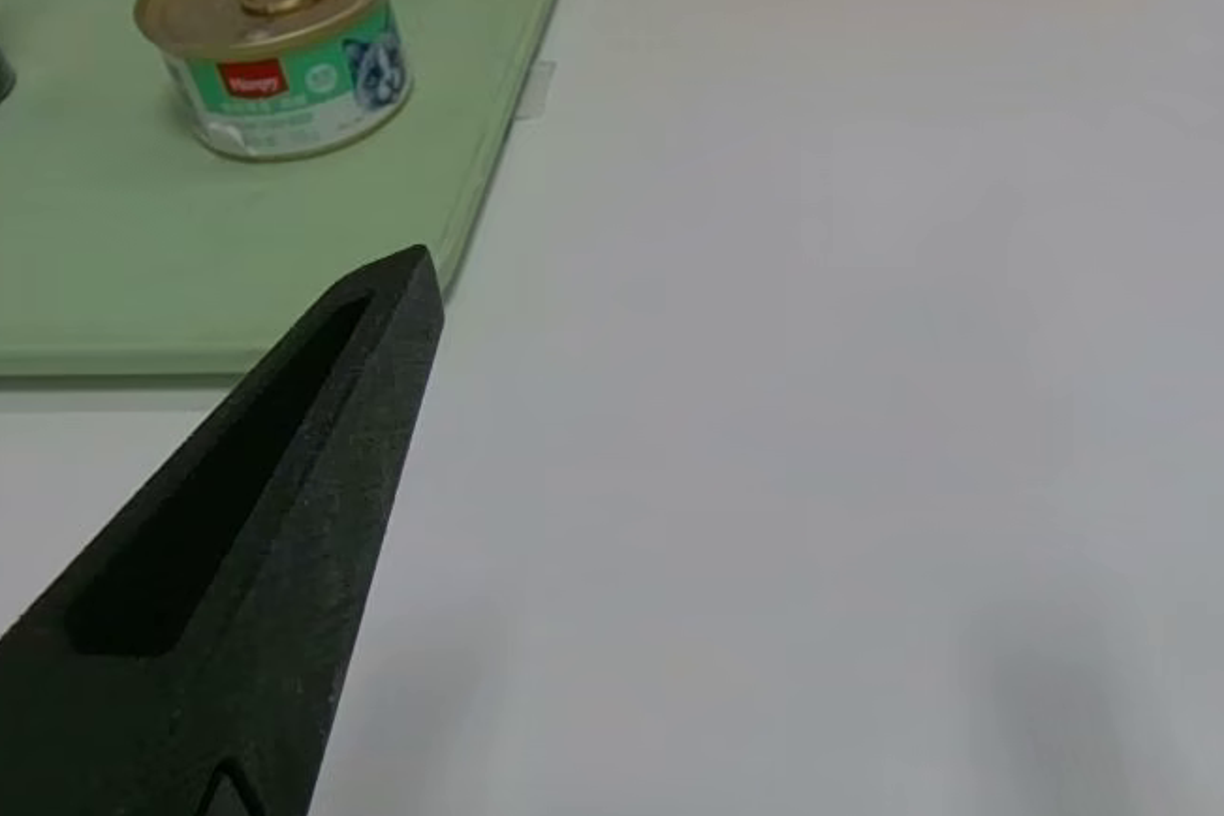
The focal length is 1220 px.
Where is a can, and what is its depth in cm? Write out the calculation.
Pixel: (264, 15)
Endpoints: (168, 68), (395, 22)
Span in pixels = √((395 - 168)² + (68 - 22)²) = 232 px
True span ≈ 5.6 cm
Distance from the camera = focal length · true span / span in pixels = 1220 · 5.6 / 232 = 29.4 cm
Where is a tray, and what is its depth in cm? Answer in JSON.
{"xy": [29, 247], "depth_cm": 30.0}
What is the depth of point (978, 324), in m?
0.268
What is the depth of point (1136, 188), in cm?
30.2
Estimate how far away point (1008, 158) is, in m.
0.313
